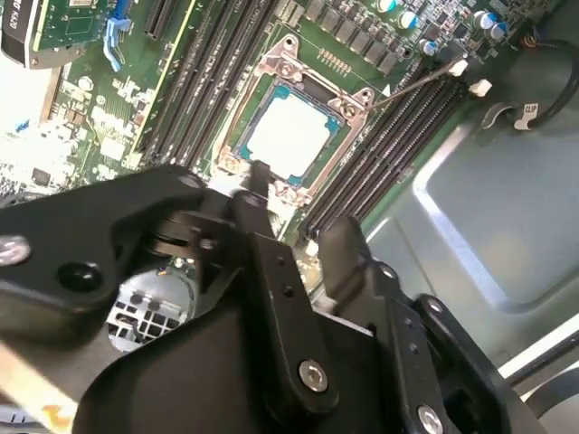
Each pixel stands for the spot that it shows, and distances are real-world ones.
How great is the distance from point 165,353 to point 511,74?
0.779ft

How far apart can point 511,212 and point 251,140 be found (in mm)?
151

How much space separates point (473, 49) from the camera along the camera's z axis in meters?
0.208

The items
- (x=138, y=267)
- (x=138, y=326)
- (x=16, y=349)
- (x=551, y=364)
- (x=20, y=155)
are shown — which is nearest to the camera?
(x=16, y=349)

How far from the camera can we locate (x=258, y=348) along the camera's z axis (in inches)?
2.77

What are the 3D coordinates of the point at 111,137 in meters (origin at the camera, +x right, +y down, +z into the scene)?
(-0.115, -0.051, 0.231)

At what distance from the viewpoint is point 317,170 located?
0.805 feet

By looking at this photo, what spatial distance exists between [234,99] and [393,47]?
0.323 feet

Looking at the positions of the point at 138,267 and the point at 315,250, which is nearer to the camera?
the point at 138,267

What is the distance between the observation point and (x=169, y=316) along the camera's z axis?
32.8 cm

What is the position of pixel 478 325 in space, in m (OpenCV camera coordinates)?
(0.083, 0.048, 0.157)

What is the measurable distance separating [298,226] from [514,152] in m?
0.145

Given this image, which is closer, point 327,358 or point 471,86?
point 327,358

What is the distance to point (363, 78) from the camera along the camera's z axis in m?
0.215

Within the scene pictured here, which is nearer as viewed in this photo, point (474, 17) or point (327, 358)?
point (327, 358)

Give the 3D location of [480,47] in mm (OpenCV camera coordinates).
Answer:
(112, -99, 207)

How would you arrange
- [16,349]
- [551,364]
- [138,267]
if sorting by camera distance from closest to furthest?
1. [16,349]
2. [138,267]
3. [551,364]

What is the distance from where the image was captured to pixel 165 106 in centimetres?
21.6

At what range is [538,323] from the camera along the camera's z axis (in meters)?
0.128

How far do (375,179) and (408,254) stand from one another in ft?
0.188

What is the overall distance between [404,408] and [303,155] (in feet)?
0.600

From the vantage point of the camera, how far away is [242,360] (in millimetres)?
68

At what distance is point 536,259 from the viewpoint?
14.6 centimetres
